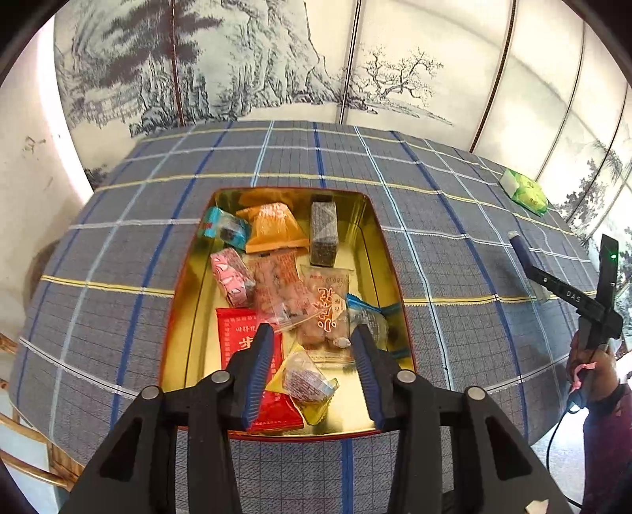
delta depth the surface at (297, 331) vs the surface at (388, 399)?
Answer: approximately 0.127 m
distance from camera to the surface at (363, 359)?
Answer: approximately 0.090 m
Need depth of the surface at (298, 323) from the camera.
Answer: approximately 0.189 m
